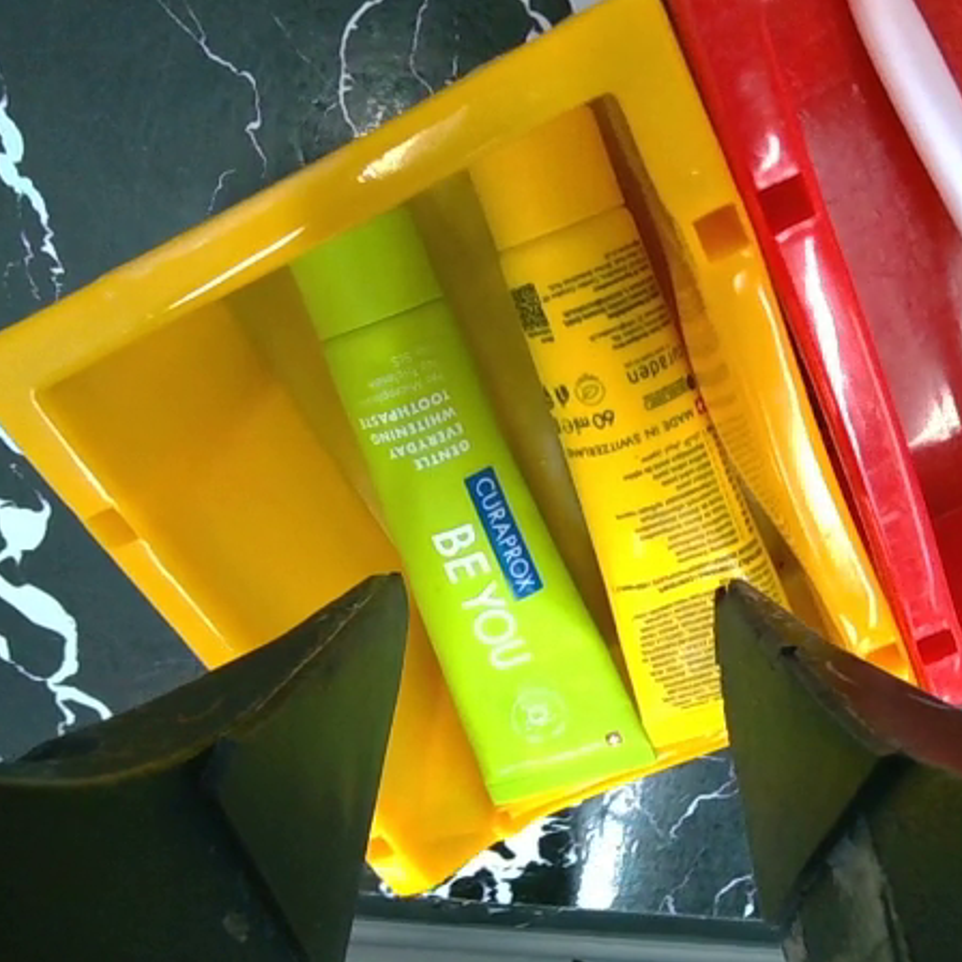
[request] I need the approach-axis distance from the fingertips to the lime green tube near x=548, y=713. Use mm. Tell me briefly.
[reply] Roughly 8 mm.
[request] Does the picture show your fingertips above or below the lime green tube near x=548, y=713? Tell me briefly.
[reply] In the picture, the fingertips are above the lime green tube near x=548, y=713.
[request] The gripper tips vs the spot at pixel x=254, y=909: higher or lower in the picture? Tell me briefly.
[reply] The gripper tips are higher in the picture.
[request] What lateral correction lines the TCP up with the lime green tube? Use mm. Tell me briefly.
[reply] 3 mm left or so.
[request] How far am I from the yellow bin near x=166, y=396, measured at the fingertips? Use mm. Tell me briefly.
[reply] Estimated at 81 mm.
